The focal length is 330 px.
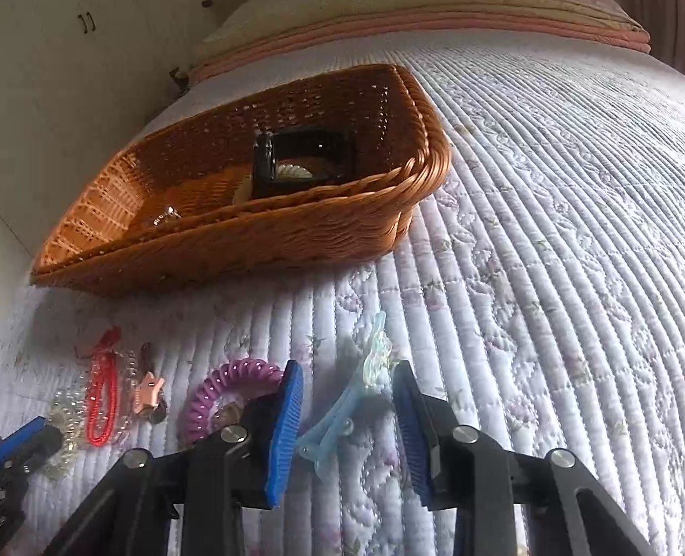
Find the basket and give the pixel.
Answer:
(298,233)

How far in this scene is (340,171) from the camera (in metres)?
0.176

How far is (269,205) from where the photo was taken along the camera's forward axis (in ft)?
0.395

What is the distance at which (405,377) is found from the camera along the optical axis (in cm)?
11.0

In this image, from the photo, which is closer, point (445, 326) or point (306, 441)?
point (306, 441)

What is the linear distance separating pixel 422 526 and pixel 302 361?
8.7 centimetres

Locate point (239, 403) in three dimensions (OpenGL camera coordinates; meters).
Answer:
(-0.046, -0.056, -0.136)

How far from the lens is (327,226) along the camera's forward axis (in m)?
0.133

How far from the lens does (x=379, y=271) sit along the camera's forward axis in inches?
6.79

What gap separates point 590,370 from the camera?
10.8 cm

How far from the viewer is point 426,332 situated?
5.59 inches

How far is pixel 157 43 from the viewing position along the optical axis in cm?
134.8

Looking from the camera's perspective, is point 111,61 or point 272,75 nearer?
point 272,75

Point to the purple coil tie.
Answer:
(226, 384)

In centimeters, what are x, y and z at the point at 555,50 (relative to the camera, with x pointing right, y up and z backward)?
(47.0, 52.0, -49.9)

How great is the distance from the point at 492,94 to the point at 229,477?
1.327 ft

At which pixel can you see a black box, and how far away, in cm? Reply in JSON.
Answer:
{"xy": [298, 163], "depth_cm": 20.6}

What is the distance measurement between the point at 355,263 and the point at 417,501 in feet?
0.395

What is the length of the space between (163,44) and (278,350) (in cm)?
210.9

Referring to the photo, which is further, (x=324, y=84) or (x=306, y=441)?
(x=324, y=84)

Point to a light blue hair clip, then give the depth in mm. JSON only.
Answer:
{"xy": [352, 406], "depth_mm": 124}
